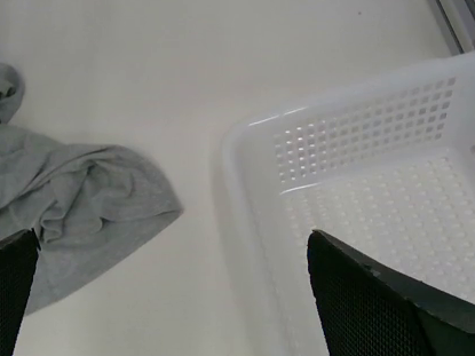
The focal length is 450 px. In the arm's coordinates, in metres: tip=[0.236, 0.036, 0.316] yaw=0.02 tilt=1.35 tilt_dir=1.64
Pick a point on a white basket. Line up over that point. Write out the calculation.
White basket: pixel (417, 165)
Spot straight below the gripper: (247, 342)
Error right in the image ~ 0.182 m
Error up in the image ~ 0.163 m
Image right, in the arm's axes = (cos(yaw), sin(yaw)) = (cos(0.02), sin(0.02)) = (1.000, 0.020)
Image up, in the arm's axes = (-sin(yaw), cos(yaw)) = (-0.020, 1.000)
Move = error right * image right + error up * image up = 0.182 * (1.000, 0.020) + 0.163 * (-0.020, 1.000) = (0.179, 0.167) m
New position = tip + move = (0.236, 0.036) + (0.179, 0.167) = (0.415, 0.203) m
Length of the move = sqrt(0.179**2 + 0.167**2) = 0.245 m
Already lined up (within 0.02 m)? 0.245 >= 0.02, so no
